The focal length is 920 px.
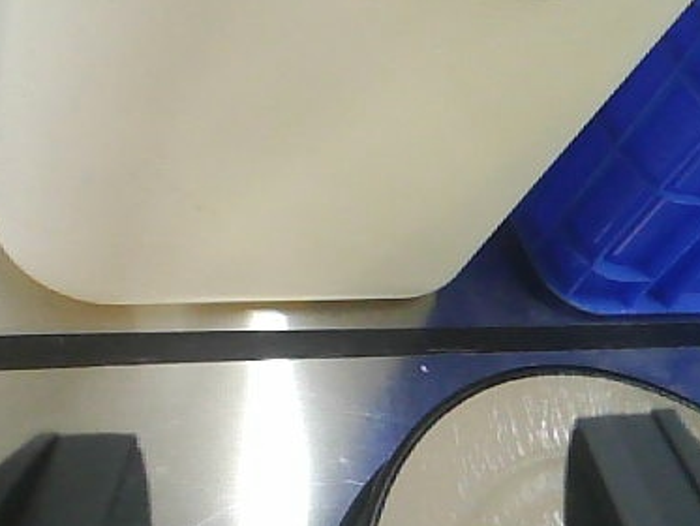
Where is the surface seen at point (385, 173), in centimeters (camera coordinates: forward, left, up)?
(35.2, -1.4, 3.4)

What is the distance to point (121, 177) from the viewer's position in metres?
0.317

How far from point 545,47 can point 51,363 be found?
0.222m

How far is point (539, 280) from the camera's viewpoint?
50.4 cm

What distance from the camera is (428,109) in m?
0.327

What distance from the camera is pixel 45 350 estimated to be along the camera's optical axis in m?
0.370

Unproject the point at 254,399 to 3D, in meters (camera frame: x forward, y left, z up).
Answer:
(0.393, 0.040, -0.057)

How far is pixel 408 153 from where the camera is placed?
0.345m

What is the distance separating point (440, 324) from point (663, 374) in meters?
0.128

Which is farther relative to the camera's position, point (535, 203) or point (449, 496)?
point (535, 203)

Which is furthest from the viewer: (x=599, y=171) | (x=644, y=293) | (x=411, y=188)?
(x=644, y=293)

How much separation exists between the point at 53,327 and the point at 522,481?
194 millimetres

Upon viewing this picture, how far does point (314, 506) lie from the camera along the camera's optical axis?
367 mm

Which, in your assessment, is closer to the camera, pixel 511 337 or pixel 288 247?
pixel 288 247

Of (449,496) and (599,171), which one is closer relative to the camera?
(449,496)

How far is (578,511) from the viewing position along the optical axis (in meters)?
0.109

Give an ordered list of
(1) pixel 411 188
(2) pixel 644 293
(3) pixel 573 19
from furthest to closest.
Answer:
(2) pixel 644 293 > (1) pixel 411 188 > (3) pixel 573 19

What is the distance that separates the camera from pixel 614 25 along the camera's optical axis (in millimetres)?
317

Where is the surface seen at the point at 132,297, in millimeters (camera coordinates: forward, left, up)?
(380, 88, -14)

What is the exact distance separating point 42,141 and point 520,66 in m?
0.163

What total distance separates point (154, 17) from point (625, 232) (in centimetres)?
26.9

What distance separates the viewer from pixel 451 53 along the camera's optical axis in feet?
1.008

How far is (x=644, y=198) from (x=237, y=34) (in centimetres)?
23.3
